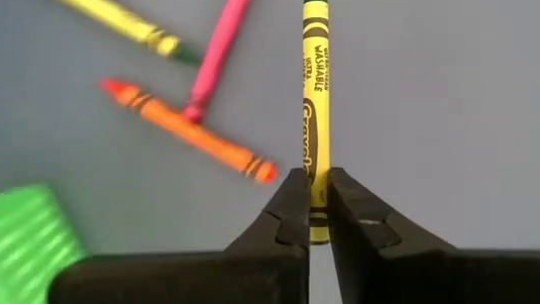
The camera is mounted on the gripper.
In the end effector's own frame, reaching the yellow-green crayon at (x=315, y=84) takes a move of 0.1 cm to the left, 3.4 cm up and 0.5 cm forward.
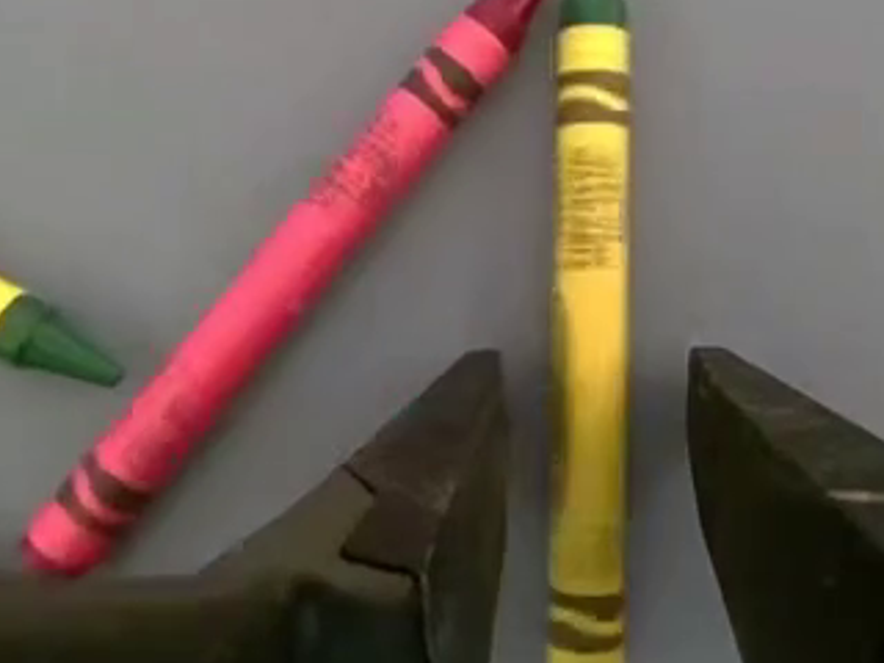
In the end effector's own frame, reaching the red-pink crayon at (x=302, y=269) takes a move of 3.4 cm to the left, 1.8 cm up and 0.1 cm back.
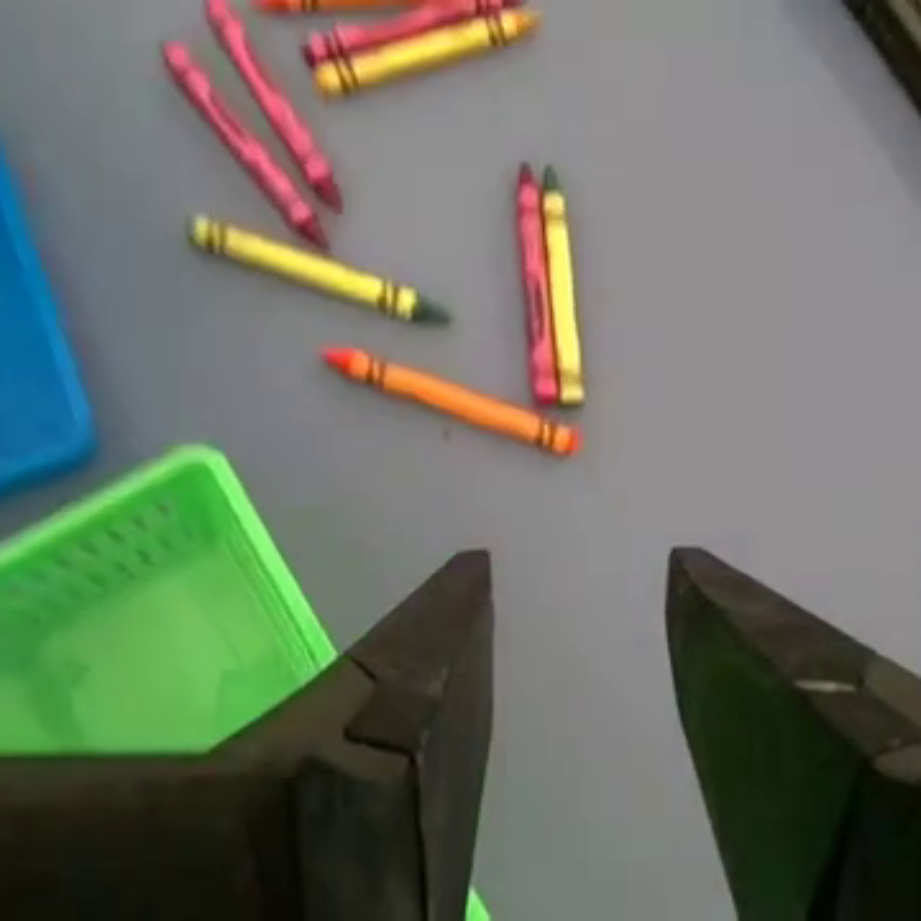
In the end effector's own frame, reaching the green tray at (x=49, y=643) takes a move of 14.6 cm to the left, 8.3 cm down and 11.6 cm forward.
